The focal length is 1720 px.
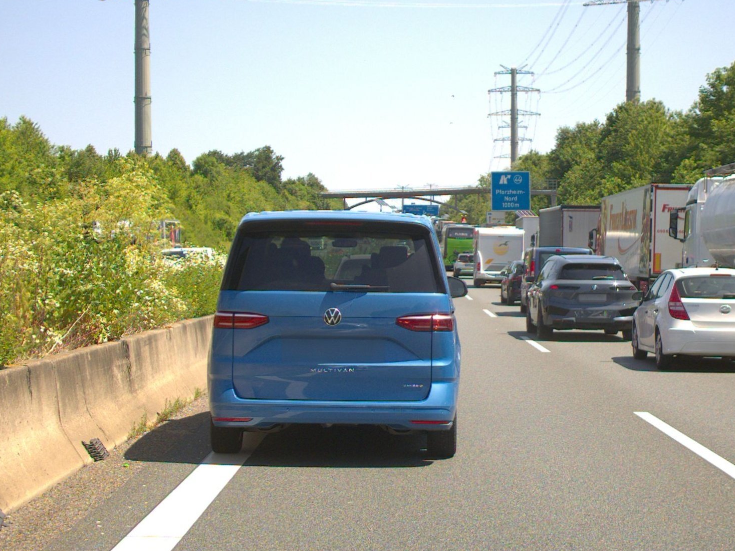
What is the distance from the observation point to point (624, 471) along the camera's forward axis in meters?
12.4

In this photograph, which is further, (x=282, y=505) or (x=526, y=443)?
(x=526, y=443)

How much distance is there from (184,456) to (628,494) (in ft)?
11.7

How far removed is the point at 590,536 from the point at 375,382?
3237mm

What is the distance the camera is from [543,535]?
9.54m

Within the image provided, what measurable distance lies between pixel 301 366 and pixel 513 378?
10174 millimetres

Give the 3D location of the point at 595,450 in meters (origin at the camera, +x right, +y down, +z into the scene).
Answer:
(1.86, 1.41, 13.97)

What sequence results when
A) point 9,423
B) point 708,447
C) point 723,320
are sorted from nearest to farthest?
point 9,423
point 708,447
point 723,320

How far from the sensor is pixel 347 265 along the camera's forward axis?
40.7 ft

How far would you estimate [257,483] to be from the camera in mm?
11643

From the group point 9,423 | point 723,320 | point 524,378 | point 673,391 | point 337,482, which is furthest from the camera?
point 723,320

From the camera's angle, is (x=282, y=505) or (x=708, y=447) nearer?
(x=282, y=505)

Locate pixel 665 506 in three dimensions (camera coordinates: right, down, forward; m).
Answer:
(1.88, 1.45, 10.77)

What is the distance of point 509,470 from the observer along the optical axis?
12.4m

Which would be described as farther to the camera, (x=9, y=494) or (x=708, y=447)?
(x=708, y=447)

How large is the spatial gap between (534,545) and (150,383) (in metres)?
6.80

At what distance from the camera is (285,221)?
40.8 feet

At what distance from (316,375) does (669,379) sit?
10.9 m

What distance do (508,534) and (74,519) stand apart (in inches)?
98.8

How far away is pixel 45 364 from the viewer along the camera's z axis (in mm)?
11743

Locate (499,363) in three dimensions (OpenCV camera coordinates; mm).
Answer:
(1967, 1301, 25478)

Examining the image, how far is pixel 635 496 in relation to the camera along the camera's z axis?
1126 cm

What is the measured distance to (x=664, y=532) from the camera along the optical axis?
9745mm
